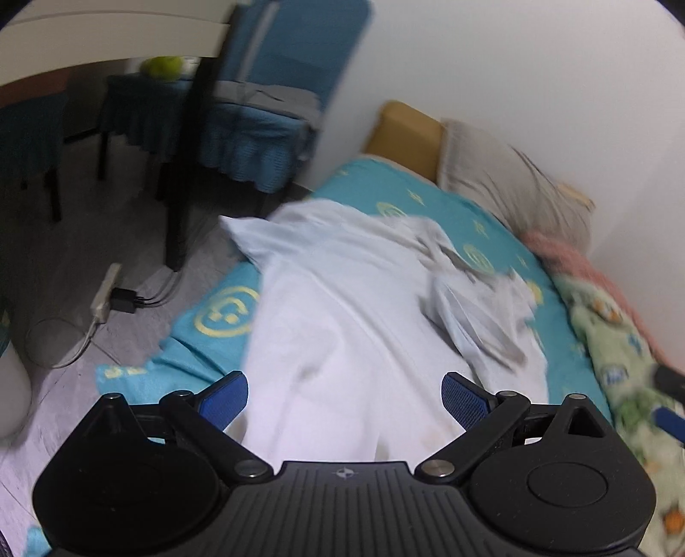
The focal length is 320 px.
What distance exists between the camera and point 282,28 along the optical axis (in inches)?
32.66

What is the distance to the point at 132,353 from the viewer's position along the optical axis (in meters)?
0.572

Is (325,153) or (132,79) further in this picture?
(325,153)

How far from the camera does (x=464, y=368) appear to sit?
34.0 centimetres

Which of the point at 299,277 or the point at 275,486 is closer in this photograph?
the point at 275,486

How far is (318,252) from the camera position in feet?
1.258

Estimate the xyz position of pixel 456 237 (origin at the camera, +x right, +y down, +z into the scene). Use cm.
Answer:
(23.1, -13.4, 65.6)

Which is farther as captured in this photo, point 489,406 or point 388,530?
point 489,406

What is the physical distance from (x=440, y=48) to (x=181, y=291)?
1.146 m

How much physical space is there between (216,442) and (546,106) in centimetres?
132.0

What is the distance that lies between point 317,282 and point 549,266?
0.813m

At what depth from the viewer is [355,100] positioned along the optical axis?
3.318ft

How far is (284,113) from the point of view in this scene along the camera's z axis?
765 mm

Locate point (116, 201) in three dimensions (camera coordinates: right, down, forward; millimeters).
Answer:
(-791, -333, 839)

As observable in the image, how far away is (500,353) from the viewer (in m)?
0.370

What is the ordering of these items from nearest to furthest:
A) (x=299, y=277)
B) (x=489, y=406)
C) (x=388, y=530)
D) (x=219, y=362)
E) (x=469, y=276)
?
(x=388, y=530) → (x=489, y=406) → (x=219, y=362) → (x=299, y=277) → (x=469, y=276)

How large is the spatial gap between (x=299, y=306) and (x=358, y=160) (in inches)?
25.55

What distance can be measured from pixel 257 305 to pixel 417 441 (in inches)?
7.40

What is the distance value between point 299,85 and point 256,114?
38.8 cm

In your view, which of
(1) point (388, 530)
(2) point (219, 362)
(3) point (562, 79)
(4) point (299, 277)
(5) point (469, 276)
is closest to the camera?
(1) point (388, 530)

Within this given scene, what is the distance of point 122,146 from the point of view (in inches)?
40.11

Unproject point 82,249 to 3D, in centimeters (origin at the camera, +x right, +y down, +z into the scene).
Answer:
(-75.3, -14.2, 66.5)

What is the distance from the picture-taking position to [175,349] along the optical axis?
0.243 metres
